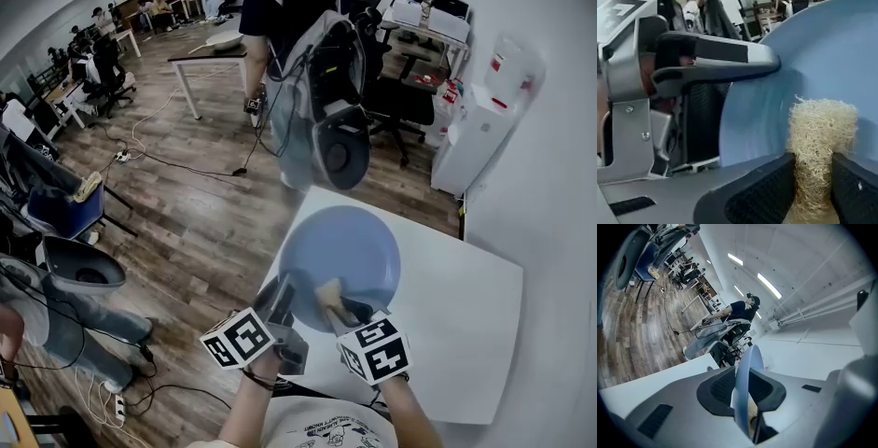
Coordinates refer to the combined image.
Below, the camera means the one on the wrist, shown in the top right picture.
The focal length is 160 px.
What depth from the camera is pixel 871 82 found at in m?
0.092

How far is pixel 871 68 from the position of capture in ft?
0.291

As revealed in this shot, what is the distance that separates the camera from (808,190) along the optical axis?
0.099 meters

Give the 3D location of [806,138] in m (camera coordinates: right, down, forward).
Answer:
(0.039, 0.017, 0.093)

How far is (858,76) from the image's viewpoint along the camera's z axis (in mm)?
97

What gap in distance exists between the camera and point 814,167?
93 millimetres

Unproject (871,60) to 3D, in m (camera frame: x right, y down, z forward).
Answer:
(0.094, -0.035, 0.087)

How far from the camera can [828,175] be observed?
3.55 inches

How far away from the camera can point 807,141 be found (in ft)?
0.305

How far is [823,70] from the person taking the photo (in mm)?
111
